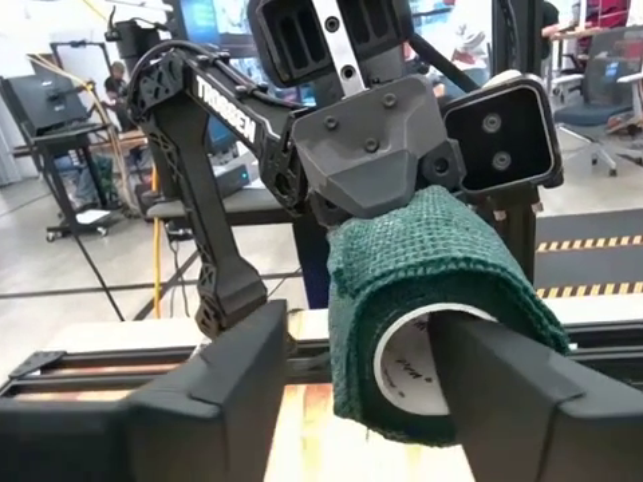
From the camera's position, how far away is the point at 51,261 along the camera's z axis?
364.8cm

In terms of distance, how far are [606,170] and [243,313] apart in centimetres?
411.0

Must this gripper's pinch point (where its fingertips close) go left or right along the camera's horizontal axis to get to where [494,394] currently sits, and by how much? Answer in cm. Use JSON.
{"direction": "right", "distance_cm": 1.9}

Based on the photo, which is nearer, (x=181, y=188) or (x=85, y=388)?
(x=181, y=188)

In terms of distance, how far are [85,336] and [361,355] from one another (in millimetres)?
828

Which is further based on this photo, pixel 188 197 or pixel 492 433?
pixel 188 197

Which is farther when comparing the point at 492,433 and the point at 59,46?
the point at 59,46

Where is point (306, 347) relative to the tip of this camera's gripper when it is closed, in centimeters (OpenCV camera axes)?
(-3.3, 13.6, 52.3)

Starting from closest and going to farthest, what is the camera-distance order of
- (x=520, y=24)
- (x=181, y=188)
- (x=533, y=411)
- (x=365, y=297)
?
(x=533, y=411)
(x=365, y=297)
(x=520, y=24)
(x=181, y=188)

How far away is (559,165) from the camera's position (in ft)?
0.663

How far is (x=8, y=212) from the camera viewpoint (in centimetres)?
497.2

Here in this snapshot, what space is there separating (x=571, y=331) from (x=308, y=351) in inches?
14.17

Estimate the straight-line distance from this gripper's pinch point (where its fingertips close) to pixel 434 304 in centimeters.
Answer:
2.2

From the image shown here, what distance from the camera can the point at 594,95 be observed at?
389.3 centimetres

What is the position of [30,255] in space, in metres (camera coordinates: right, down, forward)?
(-2.621, 0.128, 3.871)

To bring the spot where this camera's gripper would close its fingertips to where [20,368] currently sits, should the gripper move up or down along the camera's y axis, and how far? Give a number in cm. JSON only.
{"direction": "down", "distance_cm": 18.6}

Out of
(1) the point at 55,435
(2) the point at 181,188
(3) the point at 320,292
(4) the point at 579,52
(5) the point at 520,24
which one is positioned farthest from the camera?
(4) the point at 579,52

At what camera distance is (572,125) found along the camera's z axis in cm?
385.5

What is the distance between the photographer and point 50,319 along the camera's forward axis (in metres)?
2.735

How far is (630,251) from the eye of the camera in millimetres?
2437

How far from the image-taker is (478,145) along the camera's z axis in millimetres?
210

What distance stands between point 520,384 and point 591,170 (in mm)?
4418

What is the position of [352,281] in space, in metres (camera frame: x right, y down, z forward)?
(0.007, 0.009, 0.100)

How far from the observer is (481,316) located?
0.092 metres

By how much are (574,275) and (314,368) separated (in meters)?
2.169

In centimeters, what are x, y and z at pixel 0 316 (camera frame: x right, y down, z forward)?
(-214.5, 50.7, 286.8)

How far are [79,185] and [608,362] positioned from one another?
15.064ft
